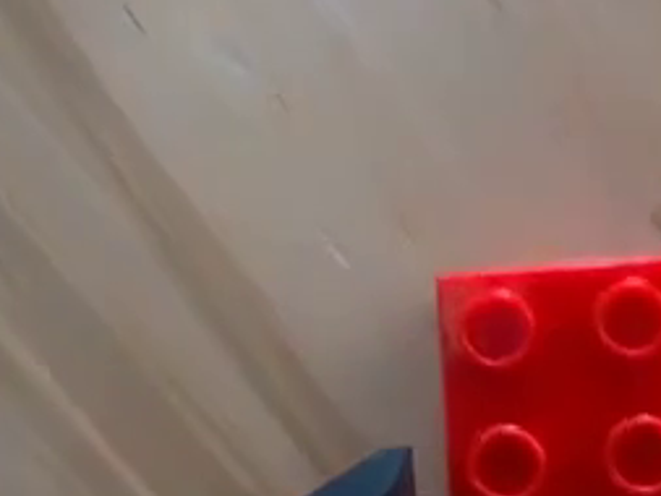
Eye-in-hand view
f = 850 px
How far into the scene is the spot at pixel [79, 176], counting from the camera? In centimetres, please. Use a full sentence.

Seen from the camera, the spot at pixel [79, 176] lies at a depth of 14.5 centimetres.

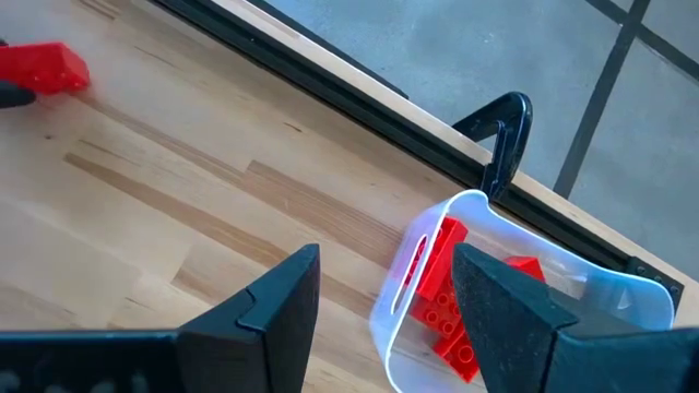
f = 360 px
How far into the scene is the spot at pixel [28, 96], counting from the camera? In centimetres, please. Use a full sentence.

Seen from the camera, the spot at pixel [28, 96] lies at a depth of 24.5 centimetres.

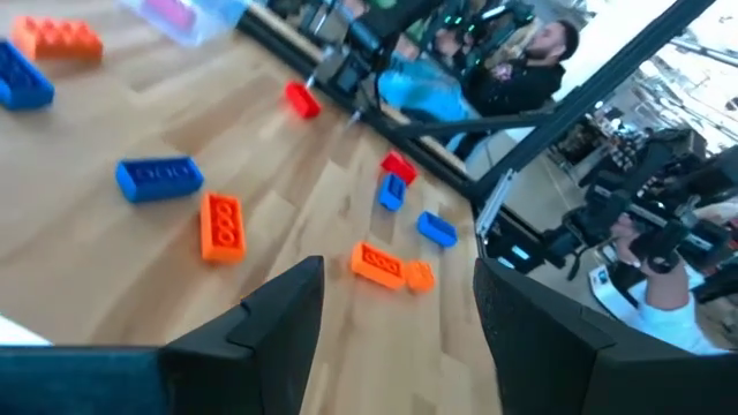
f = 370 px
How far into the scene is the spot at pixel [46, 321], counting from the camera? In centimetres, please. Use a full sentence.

Seen from the camera, the spot at pixel [46, 321] lies at a depth of 23.3 centimetres.

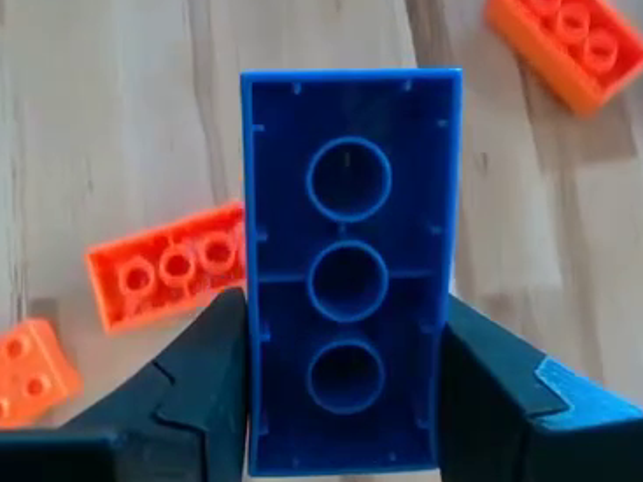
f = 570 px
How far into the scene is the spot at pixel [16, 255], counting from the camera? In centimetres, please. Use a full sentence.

Seen from the camera, the spot at pixel [16, 255] lies at a depth of 22.9 centimetres.

